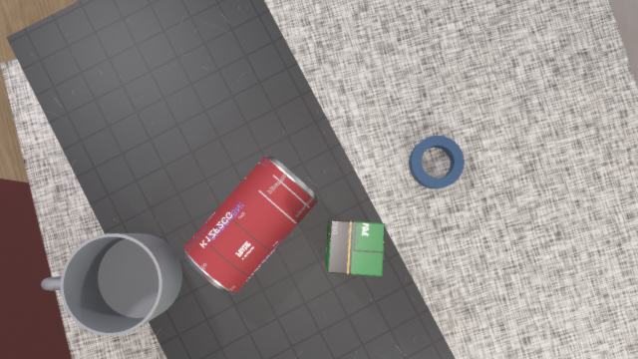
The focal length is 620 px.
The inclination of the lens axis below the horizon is 86°.
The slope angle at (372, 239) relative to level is 0°.
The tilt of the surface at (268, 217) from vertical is 71°.
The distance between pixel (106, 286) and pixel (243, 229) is 16 centimetres.
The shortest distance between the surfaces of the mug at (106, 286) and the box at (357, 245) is 14 centimetres.
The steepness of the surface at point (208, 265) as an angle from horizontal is 1°.
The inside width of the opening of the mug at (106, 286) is 8 centimetres.
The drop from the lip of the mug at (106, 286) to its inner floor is 8 centimetres.
